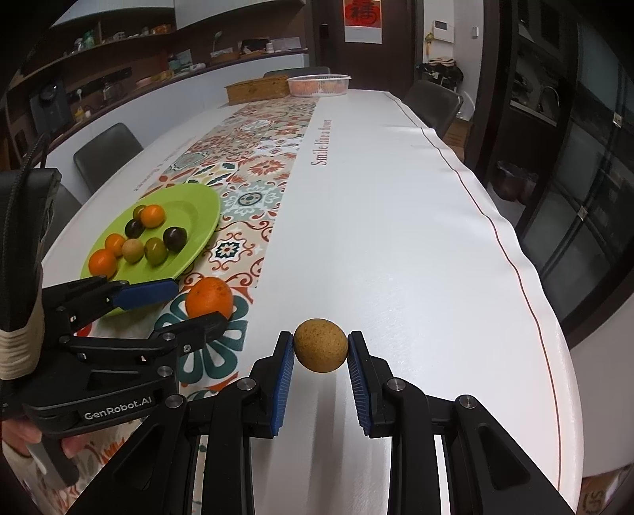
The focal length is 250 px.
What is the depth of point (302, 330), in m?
0.11
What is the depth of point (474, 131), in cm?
135.3
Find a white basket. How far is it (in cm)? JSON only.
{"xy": [307, 84], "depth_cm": 73.0}
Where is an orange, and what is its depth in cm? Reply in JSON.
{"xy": [210, 296], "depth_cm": 16.2}
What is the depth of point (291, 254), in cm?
22.8
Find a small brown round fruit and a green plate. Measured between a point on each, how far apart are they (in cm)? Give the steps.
Small brown round fruit: at (320, 340), depth: about 10.3 cm
Green plate: at (192, 206), depth: about 27.3 cm
Offset across the image: about 19.8 cm
Depth offset = 27.3 - 10.3 = 17.0 cm
Distance = sqrt(offset across the image^2 + depth offset^2) = sqrt(19.8^2 + 17.0^2) = 26.1 cm
